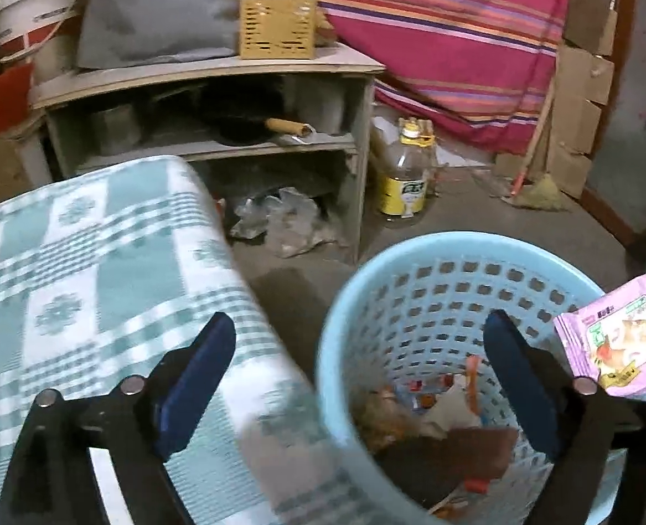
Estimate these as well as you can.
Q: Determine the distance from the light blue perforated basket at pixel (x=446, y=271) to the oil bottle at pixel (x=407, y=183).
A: about 77.1 centimeters
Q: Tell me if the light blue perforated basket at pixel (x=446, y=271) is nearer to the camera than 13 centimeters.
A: no
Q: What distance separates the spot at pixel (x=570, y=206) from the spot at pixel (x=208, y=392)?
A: about 167.4 centimeters
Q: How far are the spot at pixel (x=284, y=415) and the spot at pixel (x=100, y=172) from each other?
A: about 36.5 centimeters
